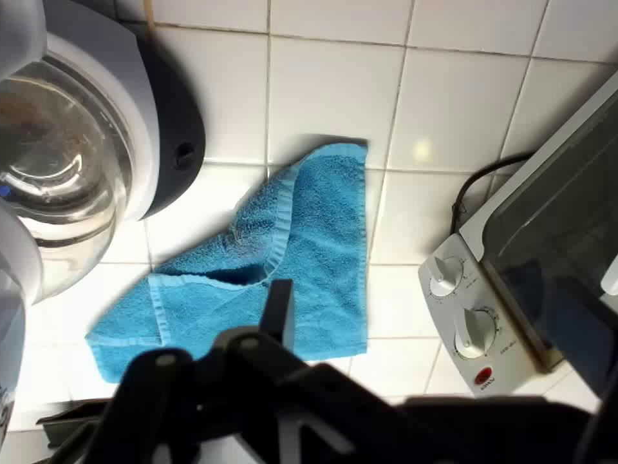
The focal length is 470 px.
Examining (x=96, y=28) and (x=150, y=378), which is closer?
(x=150, y=378)

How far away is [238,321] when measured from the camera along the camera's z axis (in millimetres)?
522

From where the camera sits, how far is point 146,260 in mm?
478

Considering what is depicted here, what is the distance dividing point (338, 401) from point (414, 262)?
436mm

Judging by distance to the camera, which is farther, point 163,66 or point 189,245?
point 189,245

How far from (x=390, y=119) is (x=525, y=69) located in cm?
12.3

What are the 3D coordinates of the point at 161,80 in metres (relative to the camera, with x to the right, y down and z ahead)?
(-0.109, -0.113, 0.360)

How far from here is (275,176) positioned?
1.419 feet

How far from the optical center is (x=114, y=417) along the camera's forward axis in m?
0.09

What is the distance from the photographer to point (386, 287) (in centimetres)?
52.7

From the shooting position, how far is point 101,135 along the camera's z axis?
13.52 inches

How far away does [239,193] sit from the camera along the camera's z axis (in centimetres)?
44.5

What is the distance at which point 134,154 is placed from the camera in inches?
13.93

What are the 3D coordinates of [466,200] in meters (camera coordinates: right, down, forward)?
(0.160, -0.032, 0.471)

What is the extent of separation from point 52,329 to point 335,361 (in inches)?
12.57

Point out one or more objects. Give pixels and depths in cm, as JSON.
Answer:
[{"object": "toaster oven", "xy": [600, 161], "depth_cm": 36.2}, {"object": "blue cloth", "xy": [331, 257], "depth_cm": 49.0}]

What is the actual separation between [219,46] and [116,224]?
157mm
